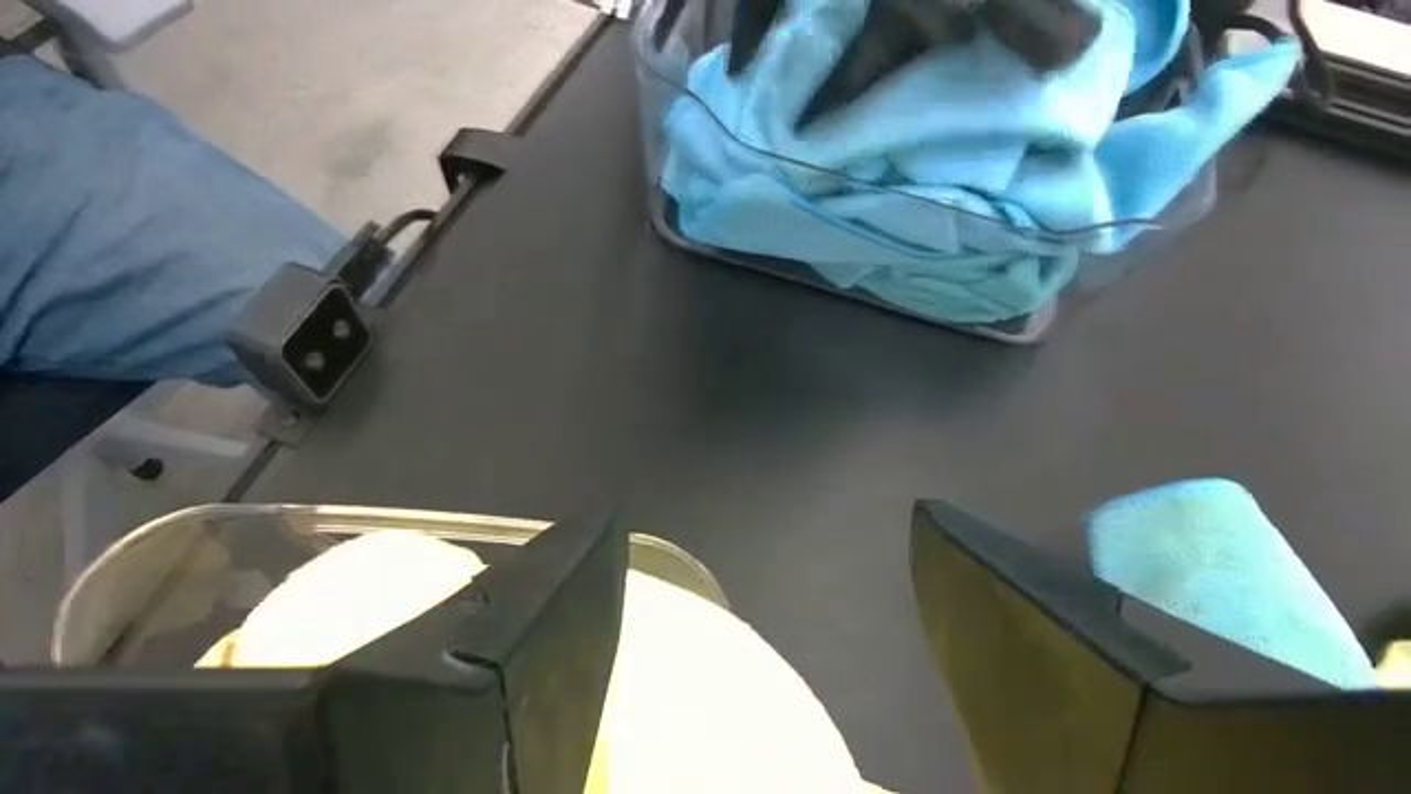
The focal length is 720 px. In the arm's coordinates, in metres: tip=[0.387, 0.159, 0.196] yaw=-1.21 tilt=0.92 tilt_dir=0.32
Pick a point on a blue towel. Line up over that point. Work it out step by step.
Blue towel: pixel (942, 195)
Spot straight below the gripper: (736, 648)
Error right in the picture ≈ 0.085 m
Error up in the picture ≈ 0.175 m
Picture right, in the arm's axes = (cos(yaw), sin(yaw)) = (cos(-1.21), sin(-1.21)) = (0.353, -0.936)
Picture up, in the arm's axes = (-sin(yaw), cos(yaw)) = (0.936, 0.353)
Move = error right × picture right + error up × picture up = 0.085 × (0.353, -0.936) + 0.175 × (0.936, 0.353) = (0.194, -0.018) m
Goal = tip + move = (0.387, 0.159) + (0.194, -0.018) = (0.581, 0.141) m
Length of the move = √(0.194² + (-0.018)²) = 0.195 m
Already lined up (within 0.02 m)? 0.195 ≥ 0.02, so no
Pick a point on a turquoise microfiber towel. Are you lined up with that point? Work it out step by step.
Turquoise microfiber towel: pixel (1187, 550)
Spot straight below the gripper: (736, 648)
Error right in the picture ≈ 0.175 m
Error up in the picture ≈ 0.051 m
Picture right, in the arm's axes = (cos(yaw), sin(yaw)) = (cos(-1.21), sin(-1.21)) = (0.353, -0.936)
Picture up, in the arm's axes = (-sin(yaw), cos(yaw)) = (0.936, 0.353)
Move = error right × picture right + error up × picture up = 0.175 × (0.353, -0.936) + 0.051 × (0.936, 0.353) = (0.110, -0.146) m
Goal = tip + move = (0.387, 0.159) + (0.110, -0.146) = (0.497, 0.013) m
Length of the move = √(0.110² + (-0.146)²) = 0.183 m
Lined up (within 0.02 m)? 0.183 ≥ 0.02, so no
